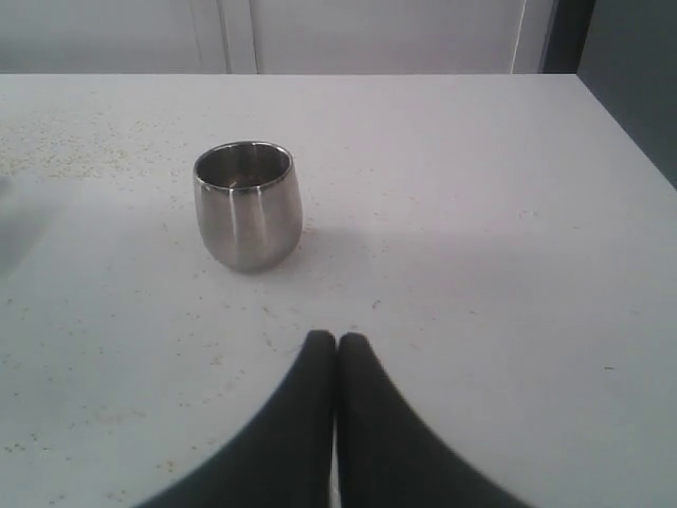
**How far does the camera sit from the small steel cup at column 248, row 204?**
13.8 in

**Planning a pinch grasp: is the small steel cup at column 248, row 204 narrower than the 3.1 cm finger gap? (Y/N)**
N

